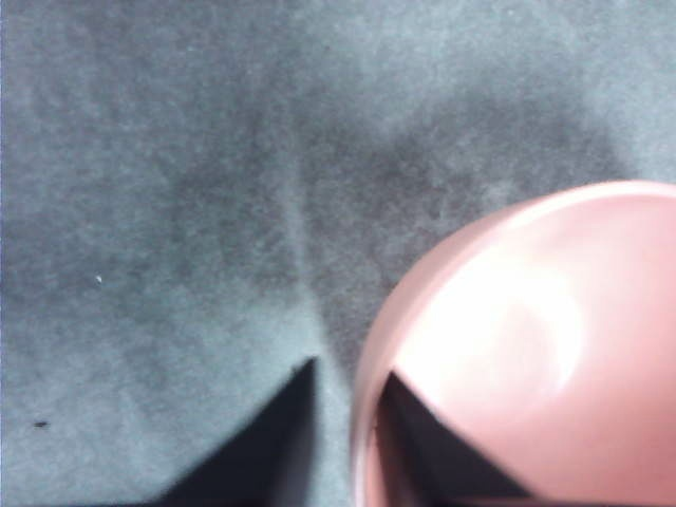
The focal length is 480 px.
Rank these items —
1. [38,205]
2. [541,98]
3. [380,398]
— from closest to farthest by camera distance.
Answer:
[380,398]
[38,205]
[541,98]

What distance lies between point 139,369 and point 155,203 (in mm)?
50

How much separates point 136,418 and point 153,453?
0.012m

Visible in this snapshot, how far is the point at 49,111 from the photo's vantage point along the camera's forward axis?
130 mm

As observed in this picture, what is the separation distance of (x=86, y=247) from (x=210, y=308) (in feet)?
0.126

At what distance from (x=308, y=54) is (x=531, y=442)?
0.136 meters

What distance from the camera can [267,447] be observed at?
0.263 feet

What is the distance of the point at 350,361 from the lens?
6.14 inches

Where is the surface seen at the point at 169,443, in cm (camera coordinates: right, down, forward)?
(-5.4, 5.8, 14.9)

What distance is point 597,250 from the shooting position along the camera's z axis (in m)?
0.137

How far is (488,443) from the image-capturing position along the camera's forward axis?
151mm

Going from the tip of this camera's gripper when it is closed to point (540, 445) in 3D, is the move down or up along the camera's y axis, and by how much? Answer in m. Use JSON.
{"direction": "down", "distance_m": 0.030}

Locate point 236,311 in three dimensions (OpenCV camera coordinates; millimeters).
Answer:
(-34, 17, 147)

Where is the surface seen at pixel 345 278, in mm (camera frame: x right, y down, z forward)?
(0, 8, 152)

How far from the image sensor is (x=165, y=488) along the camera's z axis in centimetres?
15.0

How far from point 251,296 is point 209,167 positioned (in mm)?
40

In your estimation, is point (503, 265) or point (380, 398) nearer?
point (380, 398)

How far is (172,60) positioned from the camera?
13.4cm

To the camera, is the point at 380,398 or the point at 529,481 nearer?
the point at 380,398

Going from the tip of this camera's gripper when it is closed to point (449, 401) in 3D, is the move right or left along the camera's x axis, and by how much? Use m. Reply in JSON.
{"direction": "right", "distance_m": 0.031}

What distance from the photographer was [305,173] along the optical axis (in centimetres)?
14.5

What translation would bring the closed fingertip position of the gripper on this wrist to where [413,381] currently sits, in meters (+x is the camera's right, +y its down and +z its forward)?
(0.020, 0.009, 0.023)

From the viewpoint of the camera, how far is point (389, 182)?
150 mm

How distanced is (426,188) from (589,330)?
6.7 cm

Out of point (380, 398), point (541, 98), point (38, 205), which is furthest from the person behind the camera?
point (541, 98)

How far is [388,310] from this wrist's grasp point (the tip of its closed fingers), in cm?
2.4

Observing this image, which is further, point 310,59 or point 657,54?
point 657,54
